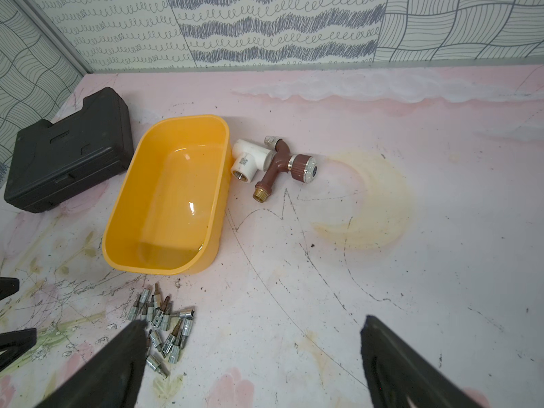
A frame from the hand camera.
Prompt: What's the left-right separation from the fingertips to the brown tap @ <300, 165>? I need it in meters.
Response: right by 0.070 meters

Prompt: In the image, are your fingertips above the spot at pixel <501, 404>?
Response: yes

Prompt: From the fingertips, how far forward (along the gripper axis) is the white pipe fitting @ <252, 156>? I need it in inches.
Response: around 11.5 inches

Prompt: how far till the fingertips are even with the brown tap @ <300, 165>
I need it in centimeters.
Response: around 25.9 centimeters

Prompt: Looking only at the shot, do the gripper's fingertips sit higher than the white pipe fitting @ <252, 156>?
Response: no

